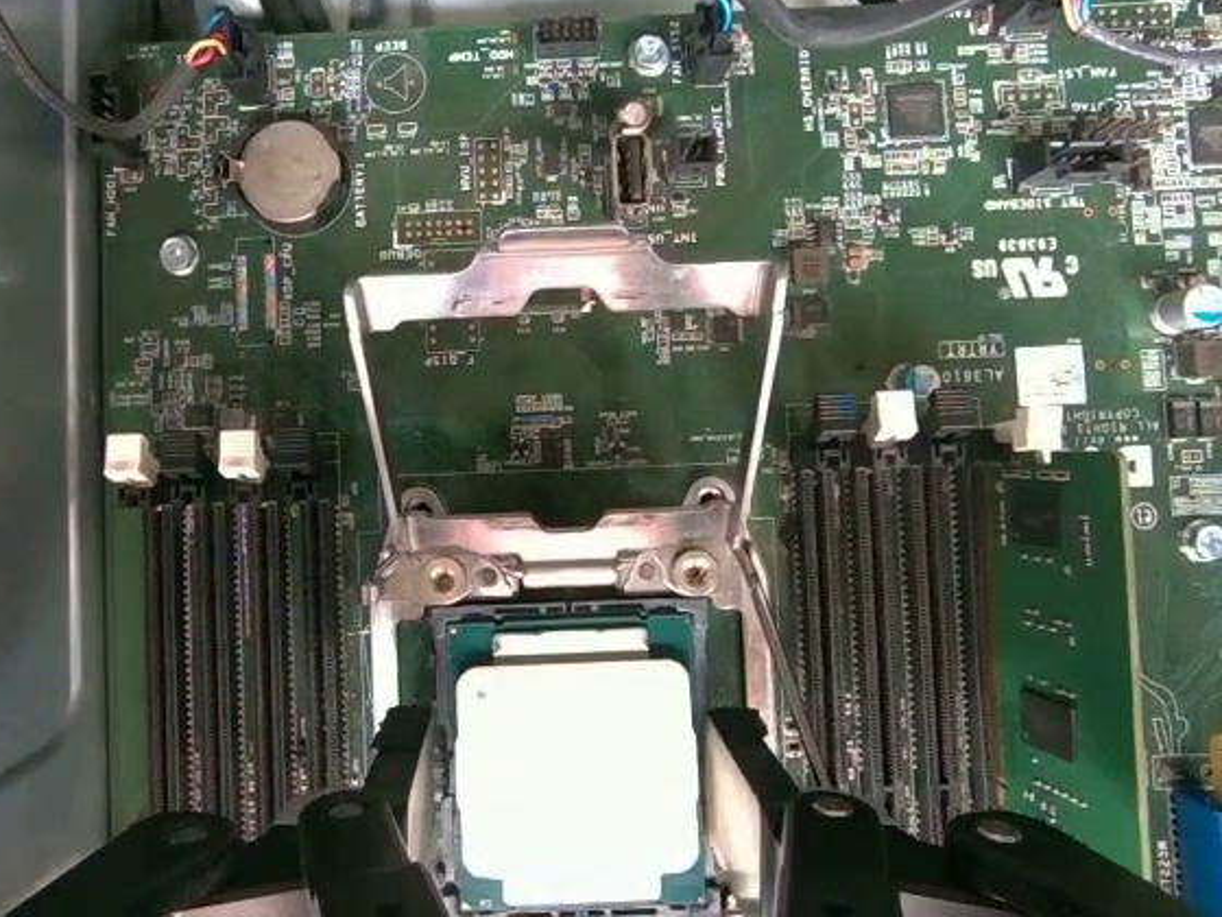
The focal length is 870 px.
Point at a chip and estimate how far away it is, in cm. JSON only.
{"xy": [919, 99], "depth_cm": 16.8}
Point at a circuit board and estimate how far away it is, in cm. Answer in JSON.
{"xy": [908, 173], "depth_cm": 16.8}
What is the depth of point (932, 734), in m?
0.160
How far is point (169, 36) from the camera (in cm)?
18.9
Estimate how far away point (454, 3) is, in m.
0.187
